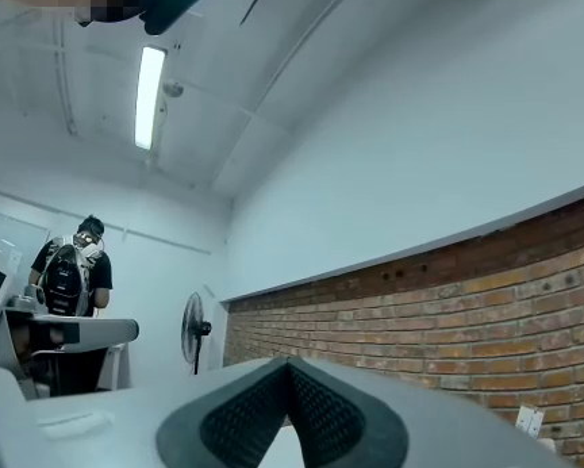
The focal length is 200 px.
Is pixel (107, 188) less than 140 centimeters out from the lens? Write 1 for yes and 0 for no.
0
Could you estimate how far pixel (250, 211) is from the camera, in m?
2.594 meters.
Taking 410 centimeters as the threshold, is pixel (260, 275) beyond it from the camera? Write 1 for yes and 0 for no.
0
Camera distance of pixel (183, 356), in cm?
221.7 centimeters.
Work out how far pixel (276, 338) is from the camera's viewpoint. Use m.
1.573 meters.
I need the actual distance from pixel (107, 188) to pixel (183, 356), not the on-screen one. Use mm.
2657 millimeters.
